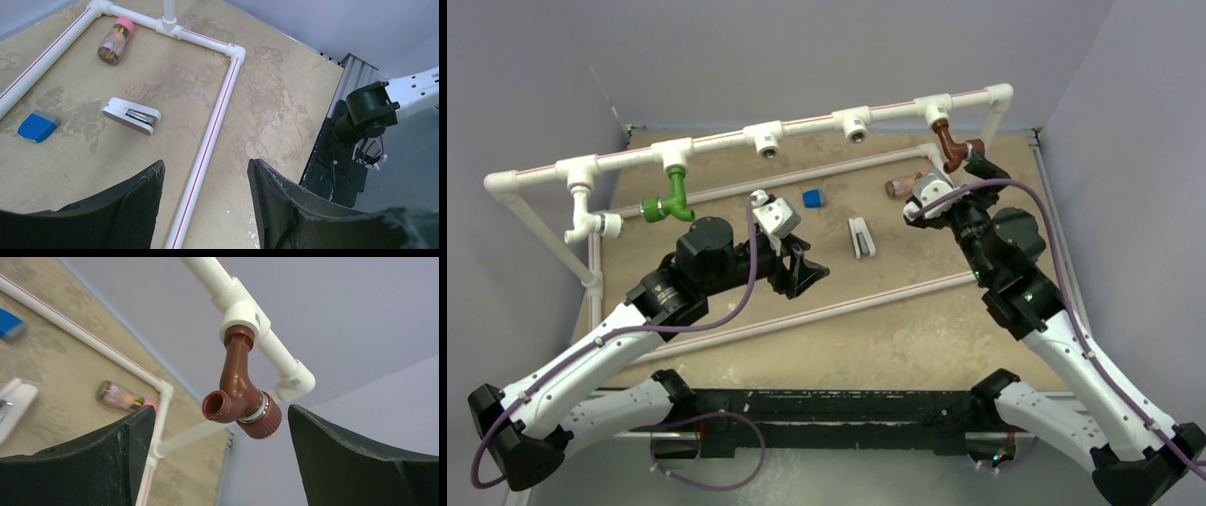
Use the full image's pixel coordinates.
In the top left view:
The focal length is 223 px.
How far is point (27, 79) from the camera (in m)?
0.426
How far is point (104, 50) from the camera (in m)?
0.463
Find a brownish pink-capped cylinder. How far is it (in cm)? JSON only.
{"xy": [116, 41], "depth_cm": 48.0}
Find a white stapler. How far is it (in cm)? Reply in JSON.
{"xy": [131, 115], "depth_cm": 42.3}
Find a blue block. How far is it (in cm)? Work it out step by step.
Position in the image: (39, 127)
Opposite edges: (28, 117), (48, 136)
Size in pixels = √((48 - 28)² + (136 - 117)²) = 28 px
True size ≈ 4.7 cm
Distance from the camera = focal length × true size / size in pixels = 223 × 4.7 / 28 = 37.4 cm
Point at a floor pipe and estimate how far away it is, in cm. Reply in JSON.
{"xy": [210, 140], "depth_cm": 44.1}
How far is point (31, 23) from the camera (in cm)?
51.7
